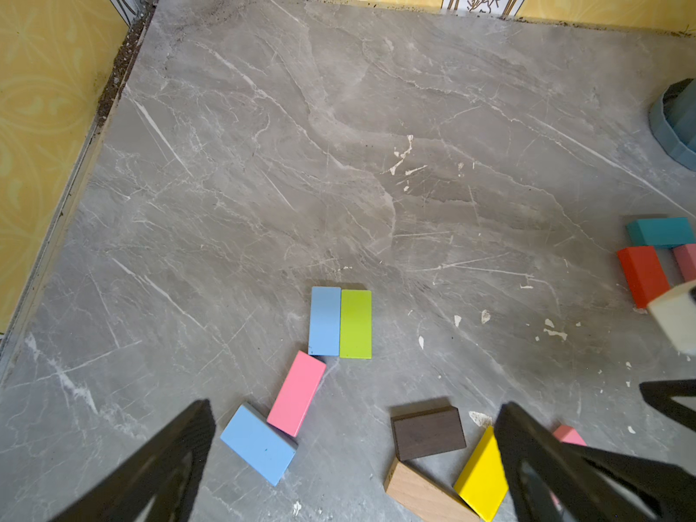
If the pink block near (287, 416) is nudged a bit to the left in the camera view, does the horizontal gap between it and the red block near (638, 258) shrink?
(A) no (B) yes
A
A tight bounding box around the red block near (638, 258) must grow to also include the pink block near (287, 416). Which side edge has to be pushed outward, the left or right one?
(A) right (B) left
B
Swiping the light blue block near (266, 448) toward the gripper: left or right, from the camera's view?
(A) right (B) left
A
